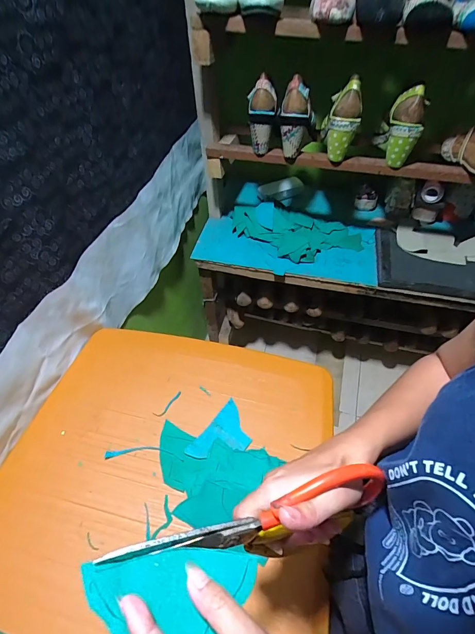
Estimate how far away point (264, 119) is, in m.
0.738
